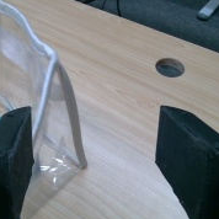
closer to camera (the surface at <32, 41> vs the surface at <134, 32>): the surface at <32, 41>
the surface at <9, 11> to the surface at <88, 15> dist: 36.9 cm
the surface at <88, 15> camera range: 57.6 cm
dist the surface at <32, 41> to the surface at <160, 218>: 25.0 cm
